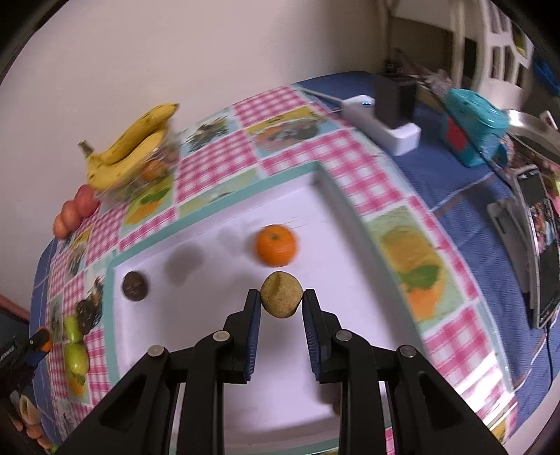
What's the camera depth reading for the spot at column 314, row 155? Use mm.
225
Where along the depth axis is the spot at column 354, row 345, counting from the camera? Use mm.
69
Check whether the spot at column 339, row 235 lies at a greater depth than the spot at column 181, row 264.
no
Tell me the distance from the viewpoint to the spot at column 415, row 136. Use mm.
195
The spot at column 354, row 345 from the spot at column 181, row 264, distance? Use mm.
190
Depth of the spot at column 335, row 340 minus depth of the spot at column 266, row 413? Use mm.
-51
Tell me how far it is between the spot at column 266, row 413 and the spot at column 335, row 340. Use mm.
111
